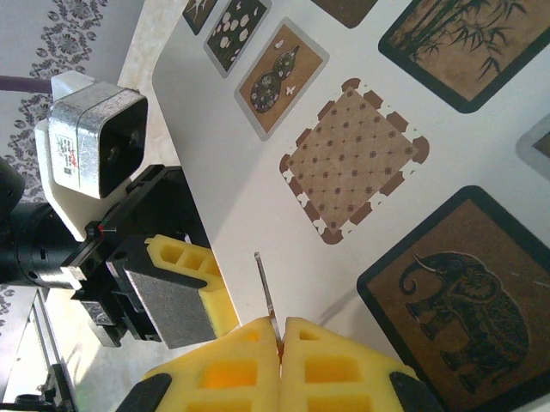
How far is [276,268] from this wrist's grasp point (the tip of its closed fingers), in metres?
0.024

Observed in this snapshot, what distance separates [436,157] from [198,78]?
0.444 feet

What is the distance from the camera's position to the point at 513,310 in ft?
0.216

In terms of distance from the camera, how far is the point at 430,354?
0.246 ft

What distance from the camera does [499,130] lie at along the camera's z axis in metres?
0.073

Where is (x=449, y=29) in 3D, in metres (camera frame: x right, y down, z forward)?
(0.044, -0.046, 0.086)

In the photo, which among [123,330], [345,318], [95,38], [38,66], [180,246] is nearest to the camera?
[345,318]

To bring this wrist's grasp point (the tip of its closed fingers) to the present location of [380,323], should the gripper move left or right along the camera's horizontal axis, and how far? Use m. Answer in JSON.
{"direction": "right", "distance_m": 0.026}

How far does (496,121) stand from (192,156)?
0.414 ft

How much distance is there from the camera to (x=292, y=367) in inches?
2.59

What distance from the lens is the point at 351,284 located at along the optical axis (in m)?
0.091

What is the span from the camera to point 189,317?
0.149 metres

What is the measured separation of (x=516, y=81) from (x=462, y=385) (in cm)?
6.6

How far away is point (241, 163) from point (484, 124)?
8.5 cm

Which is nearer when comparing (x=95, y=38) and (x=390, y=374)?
(x=390, y=374)

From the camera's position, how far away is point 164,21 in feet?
1.504

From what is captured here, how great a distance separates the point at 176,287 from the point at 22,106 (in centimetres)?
57.2

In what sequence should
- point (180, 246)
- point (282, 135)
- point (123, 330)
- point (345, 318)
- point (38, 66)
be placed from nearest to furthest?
point (345, 318), point (282, 135), point (180, 246), point (123, 330), point (38, 66)

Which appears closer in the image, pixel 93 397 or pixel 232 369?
pixel 232 369

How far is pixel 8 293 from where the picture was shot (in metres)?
0.601

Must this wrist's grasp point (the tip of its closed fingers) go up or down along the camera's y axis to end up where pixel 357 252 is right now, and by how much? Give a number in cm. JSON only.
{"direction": "up", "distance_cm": 2.4}

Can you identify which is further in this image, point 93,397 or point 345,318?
point 93,397

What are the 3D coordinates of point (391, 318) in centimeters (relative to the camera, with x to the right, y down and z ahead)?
(2.8, 2.7, 8.2)

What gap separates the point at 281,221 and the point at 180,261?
0.063 meters

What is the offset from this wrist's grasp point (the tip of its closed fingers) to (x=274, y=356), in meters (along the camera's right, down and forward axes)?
(-0.001, -0.005, -0.023)

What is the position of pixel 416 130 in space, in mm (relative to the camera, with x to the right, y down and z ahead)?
(36, -20, 87)

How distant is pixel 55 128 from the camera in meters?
0.135
